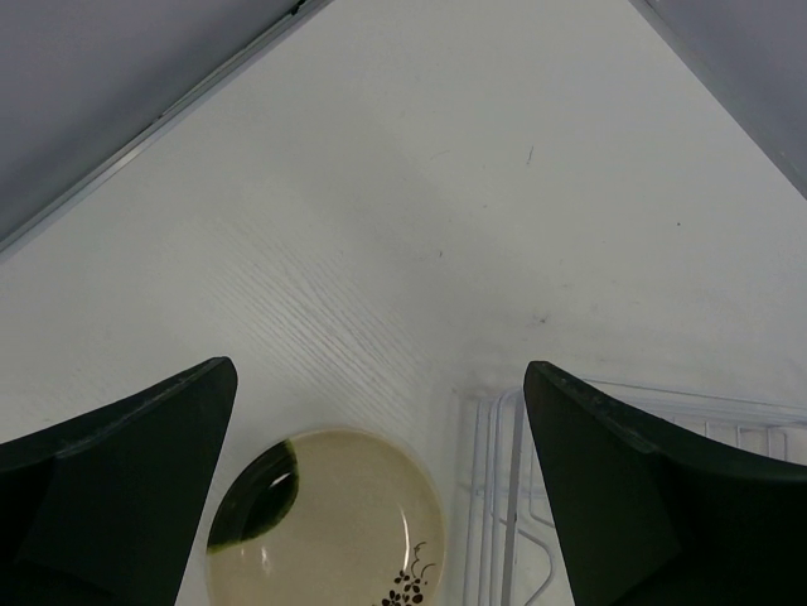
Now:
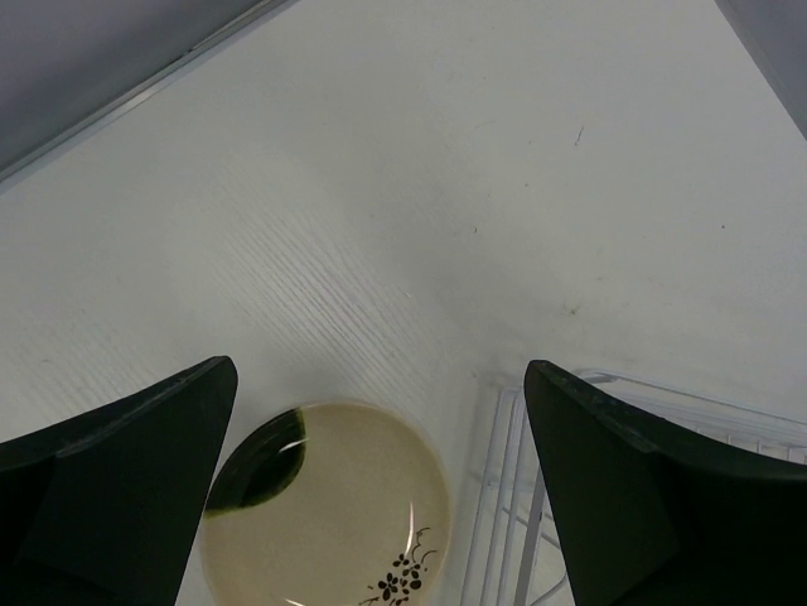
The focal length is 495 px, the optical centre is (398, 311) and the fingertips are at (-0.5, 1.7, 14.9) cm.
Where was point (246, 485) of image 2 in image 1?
[245, 519]
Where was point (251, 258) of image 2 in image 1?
[231, 303]
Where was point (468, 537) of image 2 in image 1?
[463, 546]
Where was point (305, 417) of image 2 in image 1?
[295, 447]
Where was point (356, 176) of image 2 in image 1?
[324, 215]
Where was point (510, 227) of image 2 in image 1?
[474, 247]
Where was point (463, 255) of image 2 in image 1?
[432, 279]
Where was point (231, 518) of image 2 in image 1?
[233, 551]
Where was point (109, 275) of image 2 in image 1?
[99, 333]
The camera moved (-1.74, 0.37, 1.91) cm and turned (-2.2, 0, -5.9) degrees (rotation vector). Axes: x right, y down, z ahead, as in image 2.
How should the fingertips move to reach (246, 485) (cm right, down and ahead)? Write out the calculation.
In image 1: (245, 519)
Lens distortion: small, but the shift is too small to rely on once the turn is undone
Depth by eye ≈ 29.1 cm
Right of the camera = (x - centre x) × depth / focal length = (246 - 398) × 29.1 / 495 = -8.9 cm
Down from the camera = (y - centre y) × depth / focal length = (485 - 311) × 29.1 / 495 = 10.2 cm
From the fingertips = (right, down, depth) - fingertips = (-8.9, 10.2, 29.1) - (-0.5, 1.7, 14.9) = (-8.4, 8.5, 14.2) cm
Would closing now pinch that exact spot? no
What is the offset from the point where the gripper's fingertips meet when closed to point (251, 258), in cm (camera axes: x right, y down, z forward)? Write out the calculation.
In image 1: (231, 303)
Lens distortion: small
With the camera's turn undone = (231, 303) rotated by (2.2, 0, 5.9) degrees = (233, 267)
Disparity in x = 233 - 251 = -18 px
Pixels from centre = 233 - 398 = -165 px
Depth = (focal length × move right - pixels from centre × move ahead) / disparity = (495 × (-1.74) - (-165) × 1.91) / (-18) = (-861.3 - (-315.15)) / (-18) = -546.15 / (-18) = 30.3 cm
Right of the camera = (x - centre x) × depth / focal length = (251 - 398) × 30.3 / 495 = -9.0 cm
Down from the camera = (y - centre y) × depth / focal length = (258 - 311) × 30.3 / 495 = -3.2 cm
From the fingertips = (right, down, depth) - fingertips = (-9.0, -3.2, 30.3) - (-0.5, 1.7, 14.9) = (-8.5, -4.9, 15.4) cm
Would closing now pinch that exact spot? no
